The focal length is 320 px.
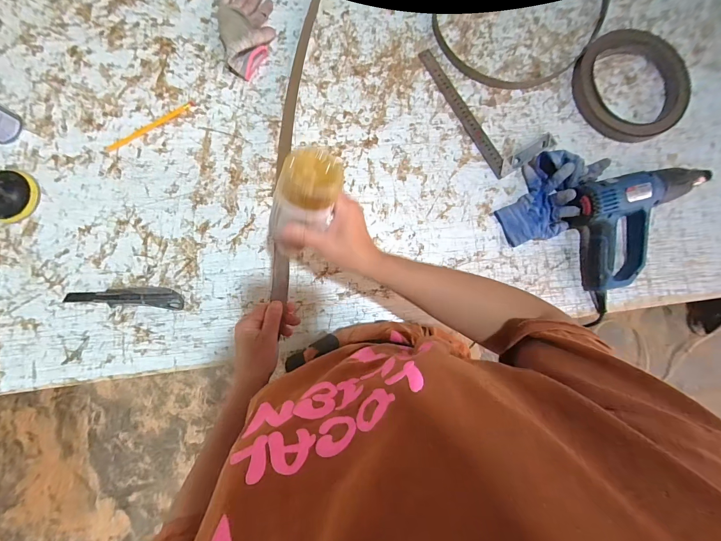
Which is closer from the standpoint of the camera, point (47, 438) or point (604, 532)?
point (604, 532)

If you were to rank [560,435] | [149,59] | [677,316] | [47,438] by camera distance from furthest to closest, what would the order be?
[47,438]
[677,316]
[149,59]
[560,435]

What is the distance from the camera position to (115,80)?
57.8 centimetres

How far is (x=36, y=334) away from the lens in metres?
0.509

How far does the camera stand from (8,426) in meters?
1.112

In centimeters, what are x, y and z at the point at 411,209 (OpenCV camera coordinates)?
(9.4, -11.2, 58.9)

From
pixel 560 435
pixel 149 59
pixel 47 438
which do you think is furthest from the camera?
pixel 47 438

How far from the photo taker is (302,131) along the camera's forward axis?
0.593 meters

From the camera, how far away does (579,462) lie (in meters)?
0.176

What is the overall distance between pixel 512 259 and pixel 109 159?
0.732 meters

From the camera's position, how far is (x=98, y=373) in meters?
0.509

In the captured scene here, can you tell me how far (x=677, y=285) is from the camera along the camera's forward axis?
567 millimetres

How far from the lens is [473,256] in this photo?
0.584 metres

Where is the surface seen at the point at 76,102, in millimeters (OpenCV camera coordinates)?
(-501, -296, 566)

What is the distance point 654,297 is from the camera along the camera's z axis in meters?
0.569

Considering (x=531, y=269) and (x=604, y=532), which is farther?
(x=531, y=269)

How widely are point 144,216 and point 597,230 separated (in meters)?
0.784

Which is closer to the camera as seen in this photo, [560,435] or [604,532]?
[604,532]

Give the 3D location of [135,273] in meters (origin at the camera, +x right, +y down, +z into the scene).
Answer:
(-0.376, 0.005, 0.535)

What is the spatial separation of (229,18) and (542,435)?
0.758 meters

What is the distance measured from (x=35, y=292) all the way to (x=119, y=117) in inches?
12.88

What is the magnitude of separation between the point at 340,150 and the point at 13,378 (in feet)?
2.103

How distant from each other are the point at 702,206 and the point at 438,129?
49.6 centimetres
